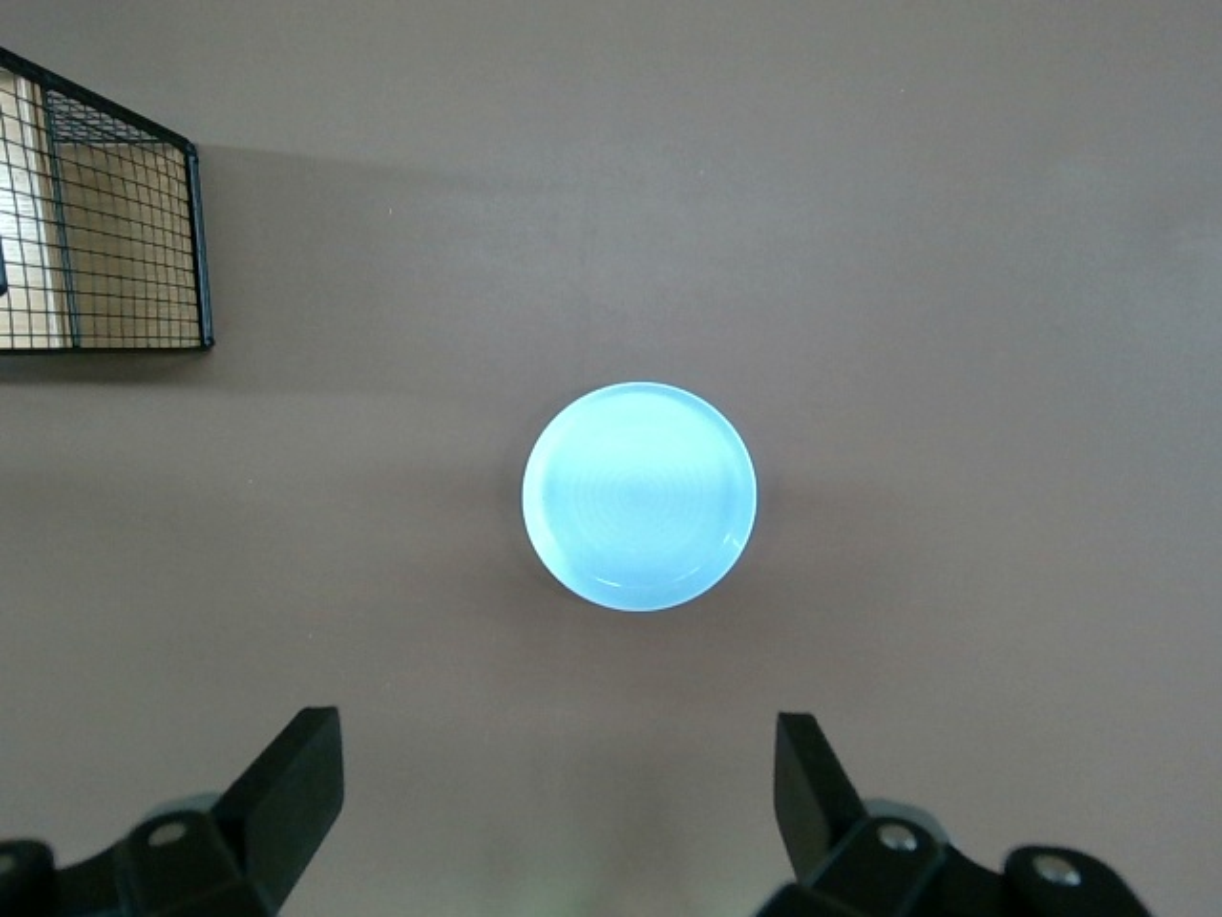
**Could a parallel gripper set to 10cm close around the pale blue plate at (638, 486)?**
no

